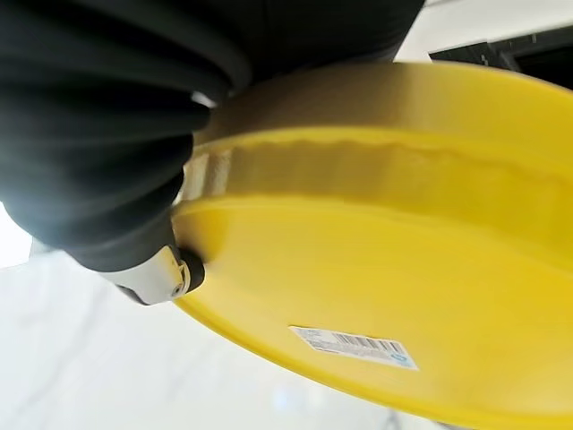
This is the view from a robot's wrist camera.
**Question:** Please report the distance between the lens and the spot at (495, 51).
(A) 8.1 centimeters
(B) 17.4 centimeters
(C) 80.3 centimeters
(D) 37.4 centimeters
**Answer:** (D) 37.4 centimeters

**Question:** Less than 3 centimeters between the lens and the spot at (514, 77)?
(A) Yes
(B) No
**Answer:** (B) No

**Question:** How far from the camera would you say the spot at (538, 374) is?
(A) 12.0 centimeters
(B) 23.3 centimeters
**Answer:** (A) 12.0 centimeters

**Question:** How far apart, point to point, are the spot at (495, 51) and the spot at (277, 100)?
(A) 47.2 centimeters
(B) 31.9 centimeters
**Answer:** (A) 47.2 centimeters

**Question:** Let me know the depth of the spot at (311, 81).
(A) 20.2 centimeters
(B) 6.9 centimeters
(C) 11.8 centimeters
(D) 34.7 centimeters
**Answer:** (B) 6.9 centimeters

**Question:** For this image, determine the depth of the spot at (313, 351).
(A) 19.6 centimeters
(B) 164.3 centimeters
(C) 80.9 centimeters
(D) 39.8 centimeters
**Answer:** (A) 19.6 centimeters

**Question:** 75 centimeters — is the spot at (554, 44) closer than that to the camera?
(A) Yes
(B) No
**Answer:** (A) Yes

